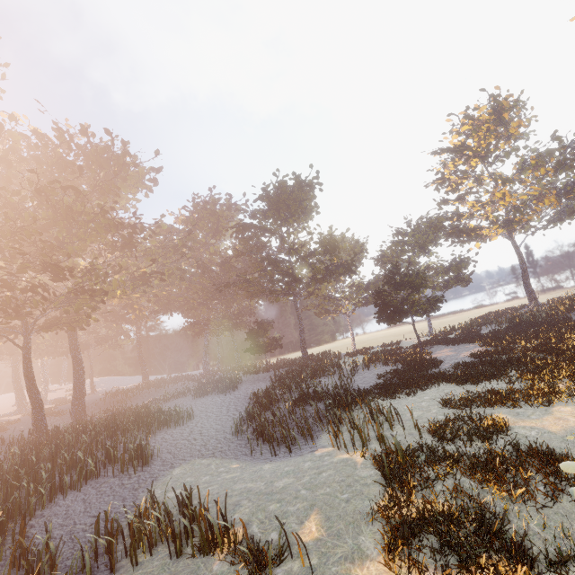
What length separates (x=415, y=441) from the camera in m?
11.0

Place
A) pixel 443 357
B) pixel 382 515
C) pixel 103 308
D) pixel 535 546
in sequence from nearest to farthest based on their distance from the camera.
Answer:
pixel 535 546, pixel 382 515, pixel 443 357, pixel 103 308

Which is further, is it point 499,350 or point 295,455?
point 499,350

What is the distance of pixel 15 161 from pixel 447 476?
123 ft

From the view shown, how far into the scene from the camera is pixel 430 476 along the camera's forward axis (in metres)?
8.67

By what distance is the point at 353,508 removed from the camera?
26.5 feet

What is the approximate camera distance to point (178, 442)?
735 inches

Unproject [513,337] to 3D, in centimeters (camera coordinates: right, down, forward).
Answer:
(1870, 413, 2380)

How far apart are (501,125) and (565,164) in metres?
10.1

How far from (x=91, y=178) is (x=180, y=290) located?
21.1 metres

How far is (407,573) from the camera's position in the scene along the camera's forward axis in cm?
575

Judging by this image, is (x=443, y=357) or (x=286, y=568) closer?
(x=286, y=568)

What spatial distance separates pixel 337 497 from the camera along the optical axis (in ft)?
28.7

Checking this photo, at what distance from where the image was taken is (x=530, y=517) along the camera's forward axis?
6.41 meters

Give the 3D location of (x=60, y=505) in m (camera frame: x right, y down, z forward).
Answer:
(-9.56, 9.18, 12.11)

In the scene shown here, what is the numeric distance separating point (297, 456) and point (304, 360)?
2711 centimetres

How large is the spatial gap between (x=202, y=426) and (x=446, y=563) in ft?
63.4

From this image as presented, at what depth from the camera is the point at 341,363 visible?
114ft

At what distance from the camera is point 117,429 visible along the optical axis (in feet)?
75.3

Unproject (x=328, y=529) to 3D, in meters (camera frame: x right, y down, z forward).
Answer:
(1.06, 6.29, 7.47)

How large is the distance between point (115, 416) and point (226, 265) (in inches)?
1135

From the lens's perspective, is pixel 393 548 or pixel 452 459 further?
pixel 452 459

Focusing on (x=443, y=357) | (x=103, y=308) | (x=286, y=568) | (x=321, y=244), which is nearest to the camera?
(x=286, y=568)
